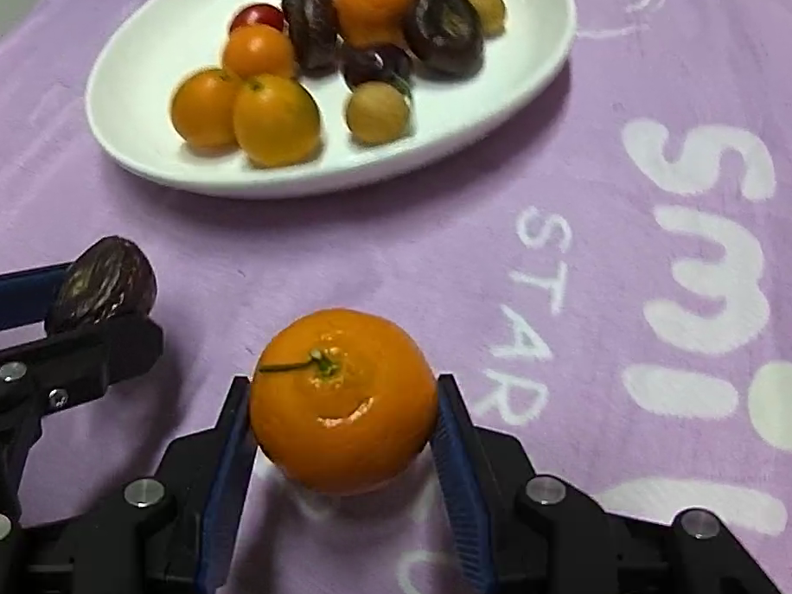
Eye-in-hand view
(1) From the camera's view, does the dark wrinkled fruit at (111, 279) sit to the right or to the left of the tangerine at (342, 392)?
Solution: left
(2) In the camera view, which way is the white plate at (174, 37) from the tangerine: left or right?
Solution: left
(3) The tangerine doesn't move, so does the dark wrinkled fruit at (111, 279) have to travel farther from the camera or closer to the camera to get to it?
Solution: closer
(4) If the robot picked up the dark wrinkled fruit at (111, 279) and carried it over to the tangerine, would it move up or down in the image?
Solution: down
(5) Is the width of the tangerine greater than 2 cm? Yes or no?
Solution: yes
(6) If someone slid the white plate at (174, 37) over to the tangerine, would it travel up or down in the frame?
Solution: down
